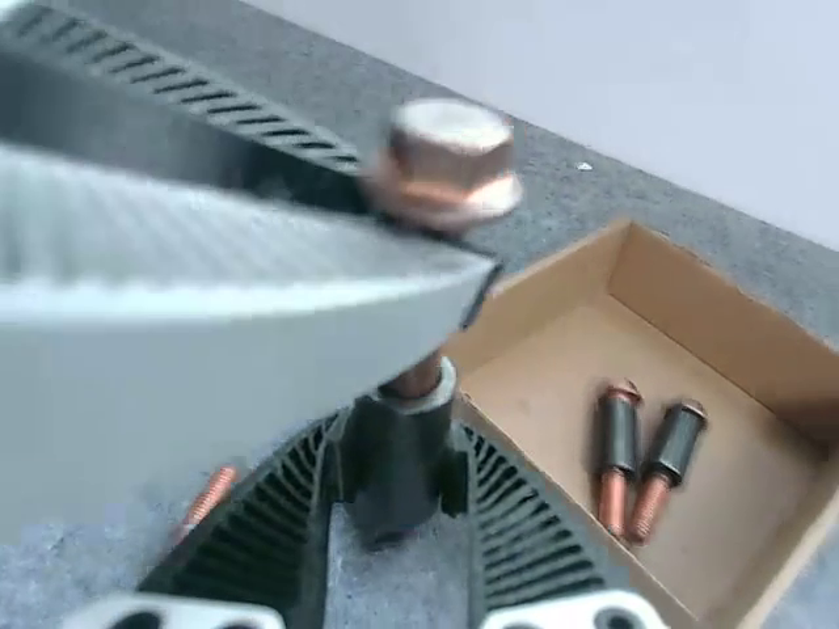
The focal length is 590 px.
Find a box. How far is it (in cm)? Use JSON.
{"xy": [624, 304], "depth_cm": 34.1}
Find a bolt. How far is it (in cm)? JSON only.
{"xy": [686, 419], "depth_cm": 26.4}
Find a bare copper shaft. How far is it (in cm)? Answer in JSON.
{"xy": [650, 503], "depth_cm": 24.1}
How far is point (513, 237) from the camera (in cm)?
38.0
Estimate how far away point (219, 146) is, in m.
0.095
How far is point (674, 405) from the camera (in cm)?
27.2
